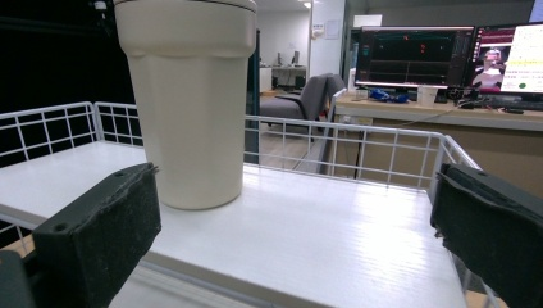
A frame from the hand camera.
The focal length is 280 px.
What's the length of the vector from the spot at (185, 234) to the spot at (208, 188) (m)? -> approx. 0.036 m
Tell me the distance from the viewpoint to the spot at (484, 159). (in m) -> approx. 1.356 m
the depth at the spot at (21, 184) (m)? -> approx. 0.246 m
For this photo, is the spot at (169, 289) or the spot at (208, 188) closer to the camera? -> the spot at (208, 188)
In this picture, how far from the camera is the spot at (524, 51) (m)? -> approx. 1.477 m
